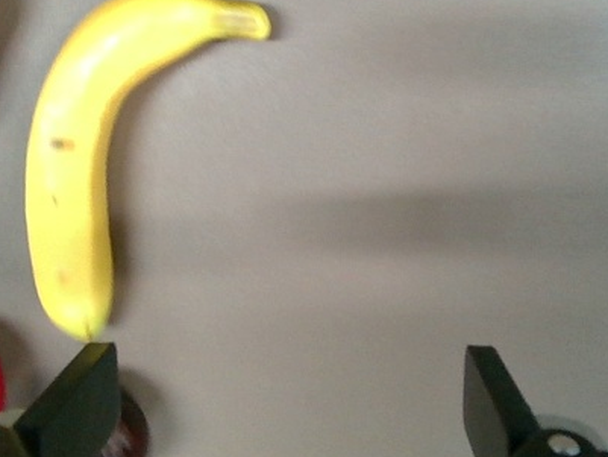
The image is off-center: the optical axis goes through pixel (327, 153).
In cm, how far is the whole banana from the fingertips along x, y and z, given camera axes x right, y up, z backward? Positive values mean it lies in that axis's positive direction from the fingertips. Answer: [-10.5, 5.8, -10.8]
